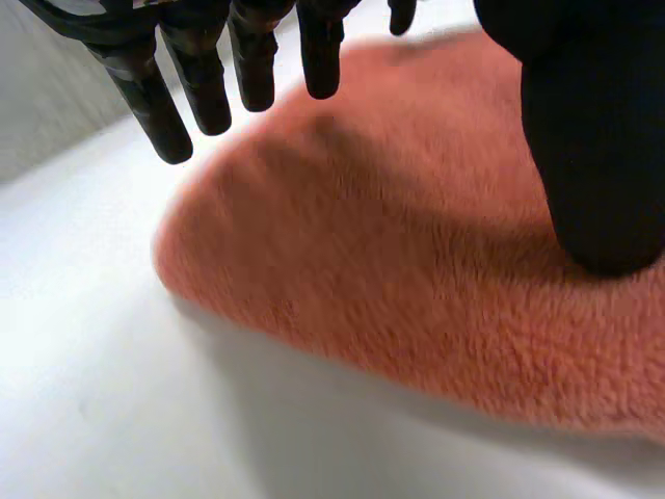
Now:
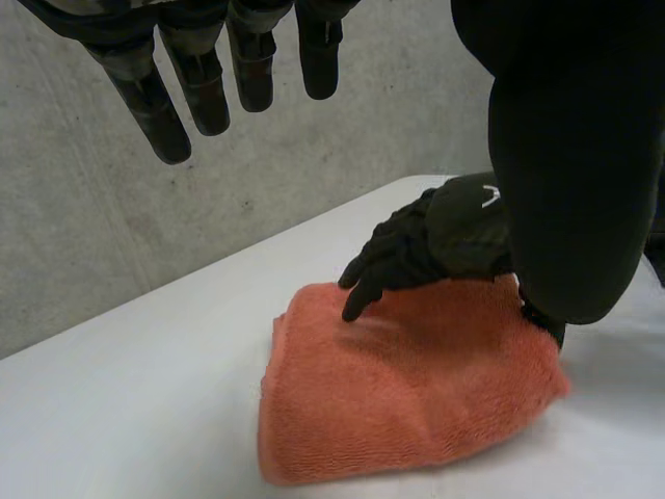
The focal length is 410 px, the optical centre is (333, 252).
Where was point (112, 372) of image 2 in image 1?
[64, 193]
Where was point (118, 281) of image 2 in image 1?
[66, 116]
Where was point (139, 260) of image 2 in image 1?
[84, 90]
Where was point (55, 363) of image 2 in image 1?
[10, 200]
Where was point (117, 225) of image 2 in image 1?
[43, 45]
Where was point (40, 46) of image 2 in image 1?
out of view
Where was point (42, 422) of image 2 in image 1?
out of view
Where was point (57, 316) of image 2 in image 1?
[7, 160]
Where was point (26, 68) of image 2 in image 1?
out of view
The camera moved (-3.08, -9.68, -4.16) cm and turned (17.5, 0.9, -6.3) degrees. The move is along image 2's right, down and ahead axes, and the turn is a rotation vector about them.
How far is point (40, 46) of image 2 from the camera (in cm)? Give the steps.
Match in image 1: out of view, so can't triangulate
Depth ≈ 52.7 cm
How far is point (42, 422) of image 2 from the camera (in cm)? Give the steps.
Match in image 1: out of view, so can't triangulate
Depth ≈ 38.9 cm
